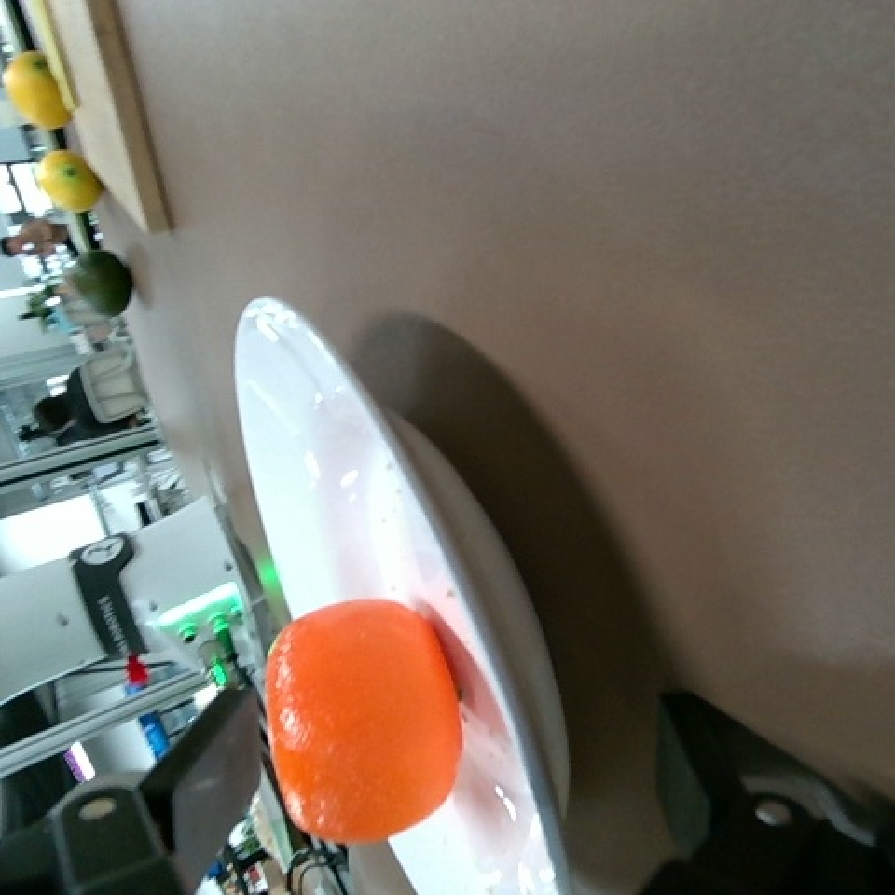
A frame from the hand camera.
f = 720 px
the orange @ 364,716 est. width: 55 mm
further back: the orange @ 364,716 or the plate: The plate
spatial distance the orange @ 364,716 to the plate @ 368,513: 76 mm
